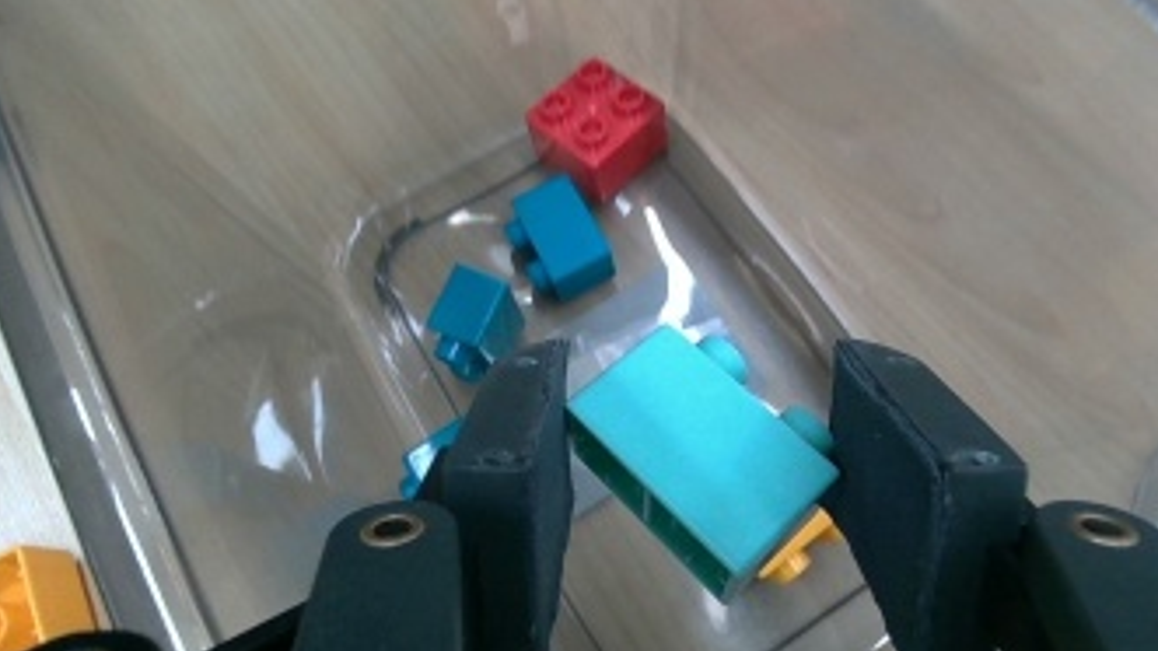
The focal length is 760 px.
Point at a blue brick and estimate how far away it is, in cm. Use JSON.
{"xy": [554, 232], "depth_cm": 22.2}
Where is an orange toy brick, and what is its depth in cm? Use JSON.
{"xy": [8, 607], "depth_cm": 19.5}
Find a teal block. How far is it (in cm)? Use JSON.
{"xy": [718, 477], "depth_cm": 9.1}
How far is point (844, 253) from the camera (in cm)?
23.9
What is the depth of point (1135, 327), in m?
0.229
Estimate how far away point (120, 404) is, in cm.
9.7
